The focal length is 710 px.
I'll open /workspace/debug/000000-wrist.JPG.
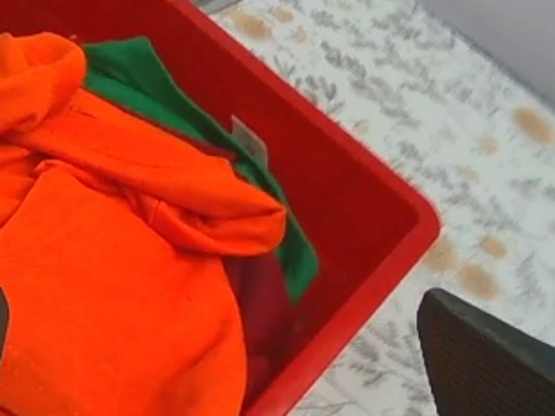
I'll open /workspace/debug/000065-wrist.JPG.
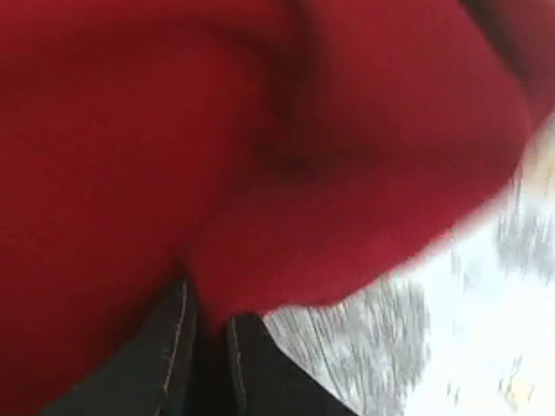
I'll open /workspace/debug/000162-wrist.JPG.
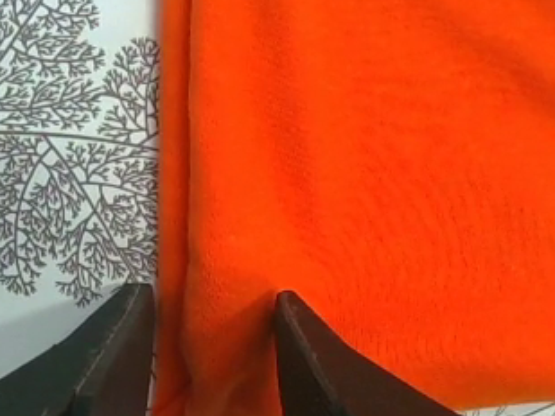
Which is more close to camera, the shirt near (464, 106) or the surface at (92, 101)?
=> the surface at (92, 101)
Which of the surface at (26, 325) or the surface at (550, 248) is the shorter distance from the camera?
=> the surface at (26, 325)
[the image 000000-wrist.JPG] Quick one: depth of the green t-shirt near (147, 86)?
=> ~429 mm
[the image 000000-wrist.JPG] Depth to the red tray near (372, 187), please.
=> ~400 mm
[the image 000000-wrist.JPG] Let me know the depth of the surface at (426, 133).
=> ~563 mm
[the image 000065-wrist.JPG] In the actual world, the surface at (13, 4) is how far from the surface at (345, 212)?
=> ~93 mm
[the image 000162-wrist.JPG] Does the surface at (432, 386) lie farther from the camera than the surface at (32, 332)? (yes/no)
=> yes
